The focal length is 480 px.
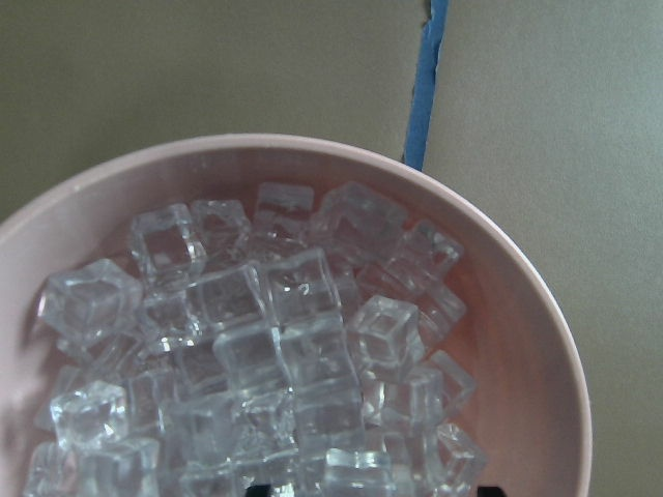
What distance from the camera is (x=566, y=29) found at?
0.23 meters

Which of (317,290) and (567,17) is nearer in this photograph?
(317,290)

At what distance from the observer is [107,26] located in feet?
0.69

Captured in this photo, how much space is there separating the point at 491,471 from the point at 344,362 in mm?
79

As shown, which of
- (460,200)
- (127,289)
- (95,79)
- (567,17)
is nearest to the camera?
(460,200)

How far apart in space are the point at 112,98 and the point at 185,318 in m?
0.11

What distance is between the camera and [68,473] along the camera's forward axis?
0.555 feet

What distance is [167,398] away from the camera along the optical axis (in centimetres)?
17.3

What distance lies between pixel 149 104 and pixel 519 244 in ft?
0.63

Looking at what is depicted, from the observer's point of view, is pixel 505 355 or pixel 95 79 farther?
pixel 95 79

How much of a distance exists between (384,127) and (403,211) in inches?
3.21

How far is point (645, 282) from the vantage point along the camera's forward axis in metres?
0.26

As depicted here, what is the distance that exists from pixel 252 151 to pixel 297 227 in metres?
0.05

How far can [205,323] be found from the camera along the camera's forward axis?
0.560 feet

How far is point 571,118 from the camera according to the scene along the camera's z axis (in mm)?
239

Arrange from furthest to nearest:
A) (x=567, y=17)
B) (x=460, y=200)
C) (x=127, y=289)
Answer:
1. (x=567, y=17)
2. (x=127, y=289)
3. (x=460, y=200)

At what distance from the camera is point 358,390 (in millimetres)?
175

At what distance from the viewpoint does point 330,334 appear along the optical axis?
172 mm

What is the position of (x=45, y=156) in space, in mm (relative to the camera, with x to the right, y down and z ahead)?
(-128, -40, 213)

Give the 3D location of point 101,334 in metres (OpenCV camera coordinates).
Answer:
(-0.081, 0.031, 0.167)

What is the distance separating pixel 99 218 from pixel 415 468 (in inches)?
5.57

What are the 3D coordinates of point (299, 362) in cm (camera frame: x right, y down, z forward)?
(-1.2, 4.2, 17.2)

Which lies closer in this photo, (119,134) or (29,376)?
(29,376)
